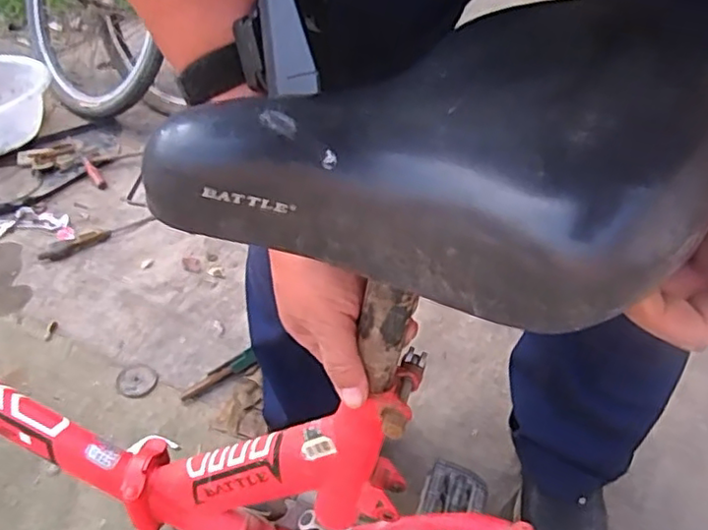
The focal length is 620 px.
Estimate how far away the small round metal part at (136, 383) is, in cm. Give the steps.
Opposite edges: (115, 381), (158, 381)
True span ≈ 6.3 cm
Span in the image = 158 − 115 = 43 px
Distance from the camera = focal length × true span / span in the image = 620 × 6.3 / 43 = 90.8 cm
